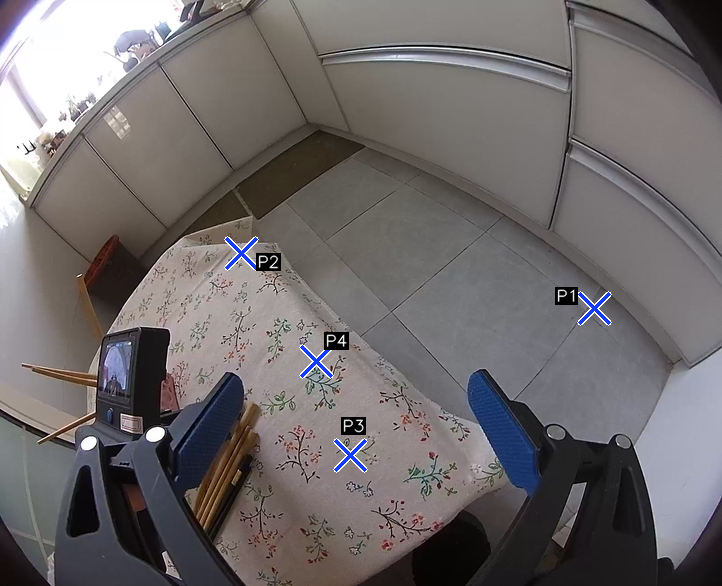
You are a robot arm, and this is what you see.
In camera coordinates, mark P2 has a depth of 16.1 inches.
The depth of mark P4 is 10.8 inches.
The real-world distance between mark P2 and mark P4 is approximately 9.4 inches.
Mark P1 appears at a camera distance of 16.4 inches.
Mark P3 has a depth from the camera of 8.5 inches.
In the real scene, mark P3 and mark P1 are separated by 21.6 inches, point to point.
